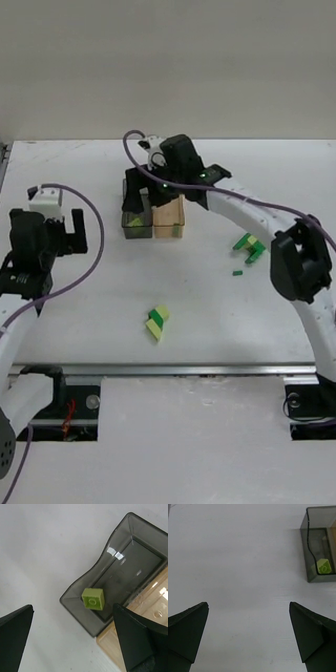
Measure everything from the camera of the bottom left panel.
Project the fingertip-to-grey box at (x=73, y=606) vector onto the approach axis: how long is it? A rough figure will do. Answer: 4 cm
The amber box at (x=160, y=606): still ahead of the fingertips after they advance 9 cm in the direction they face? Answer: No
Looking at this frame, should the TCP go left to align with the amber box at (x=160, y=606)? Answer: No
